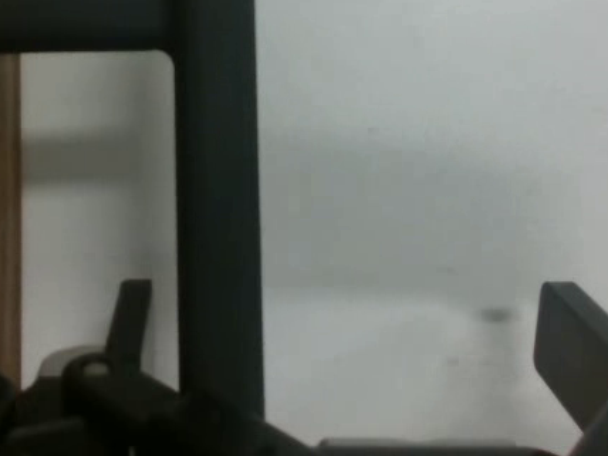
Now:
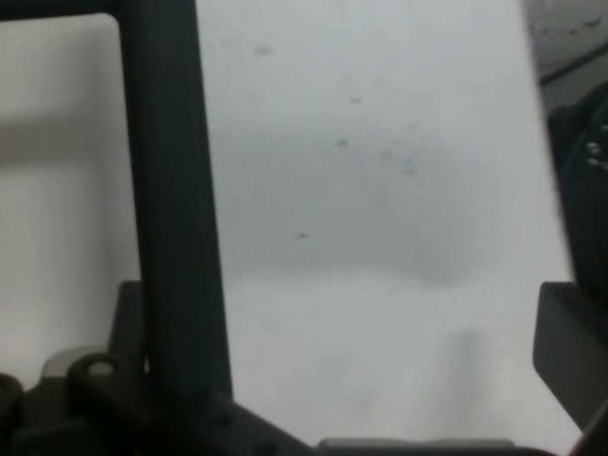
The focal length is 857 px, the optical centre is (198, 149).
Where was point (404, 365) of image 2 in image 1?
out of view
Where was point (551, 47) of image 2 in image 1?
out of view
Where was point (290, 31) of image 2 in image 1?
out of view
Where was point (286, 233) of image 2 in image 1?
out of view
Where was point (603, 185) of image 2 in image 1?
out of view
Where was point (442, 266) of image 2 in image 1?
out of view
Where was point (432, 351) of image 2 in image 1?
out of view
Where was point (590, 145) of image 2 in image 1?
out of view
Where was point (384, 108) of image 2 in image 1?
out of view
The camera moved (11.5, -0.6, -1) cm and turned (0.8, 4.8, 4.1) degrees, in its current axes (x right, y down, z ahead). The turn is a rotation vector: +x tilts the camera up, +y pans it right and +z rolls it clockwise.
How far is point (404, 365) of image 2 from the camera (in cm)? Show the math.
Match in image 1: out of view, so can't triangulate
Depth ≈ 23.4 cm
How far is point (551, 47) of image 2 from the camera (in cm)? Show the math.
Match in image 1: out of view, so can't triangulate
Depth ≈ 78.6 cm
